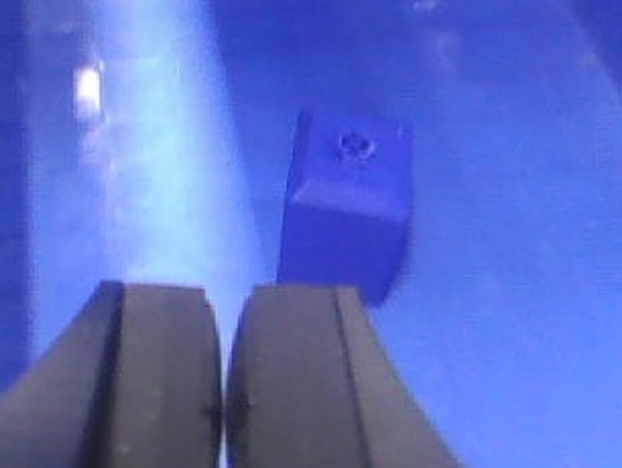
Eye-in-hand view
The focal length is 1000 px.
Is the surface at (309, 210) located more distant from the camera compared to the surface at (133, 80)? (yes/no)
no
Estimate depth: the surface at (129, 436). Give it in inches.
4 inches
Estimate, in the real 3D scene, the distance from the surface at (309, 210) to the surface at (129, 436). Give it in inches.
11 inches
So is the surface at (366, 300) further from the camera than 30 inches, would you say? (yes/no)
no
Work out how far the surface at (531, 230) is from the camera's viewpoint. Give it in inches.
18 inches
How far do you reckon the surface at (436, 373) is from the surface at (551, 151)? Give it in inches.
5 inches
